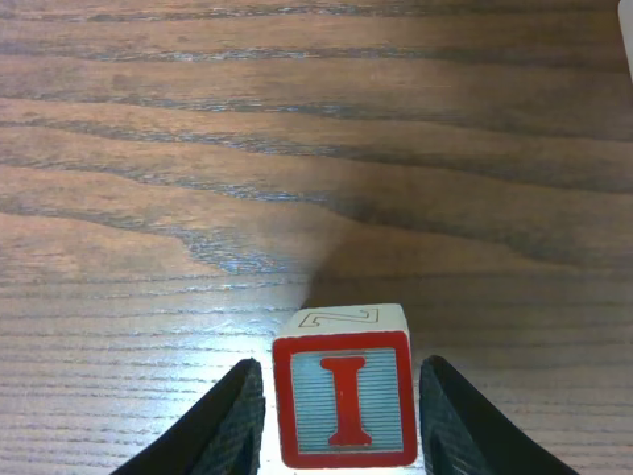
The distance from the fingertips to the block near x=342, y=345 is 13 millimetres.
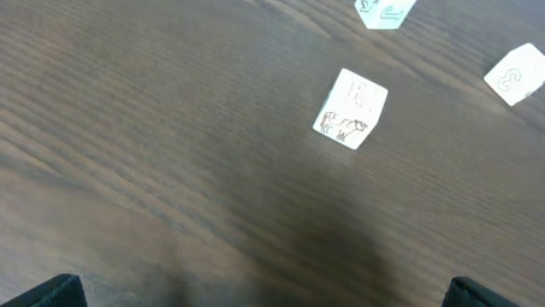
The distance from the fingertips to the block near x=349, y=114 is 146 millimetres.
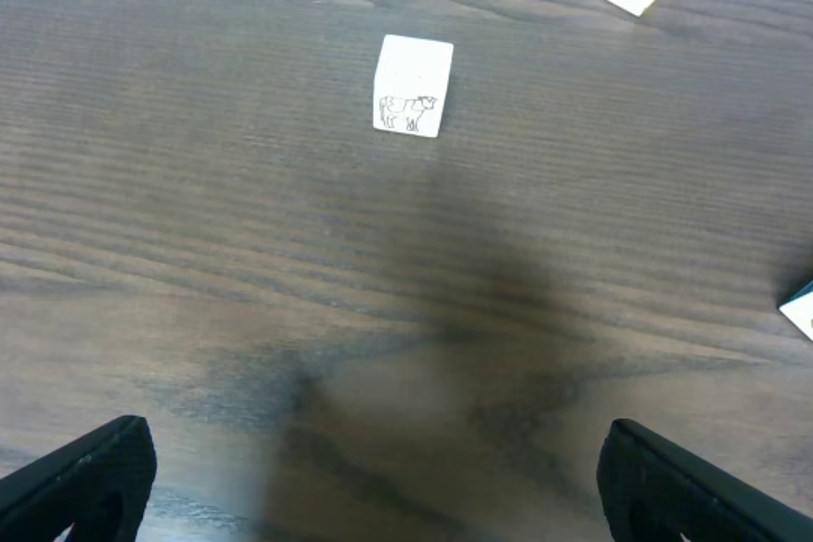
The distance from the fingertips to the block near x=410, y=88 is 158 millimetres.
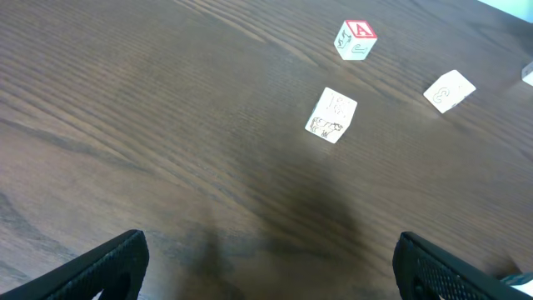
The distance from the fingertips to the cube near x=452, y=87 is 284 millimetres.
